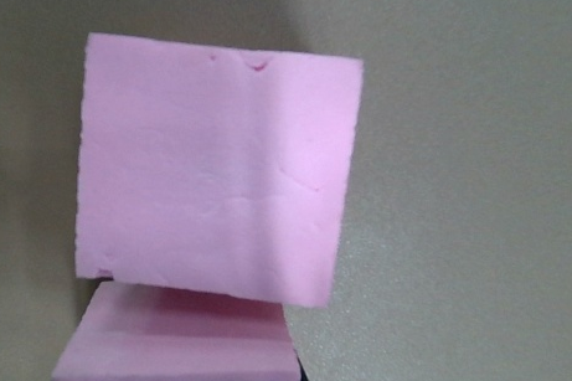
the pale pink block at column 216, row 152 aperture needed: 6.3 centimeters
the pale pink block at column 216, row 152 depth: 11.2 centimeters
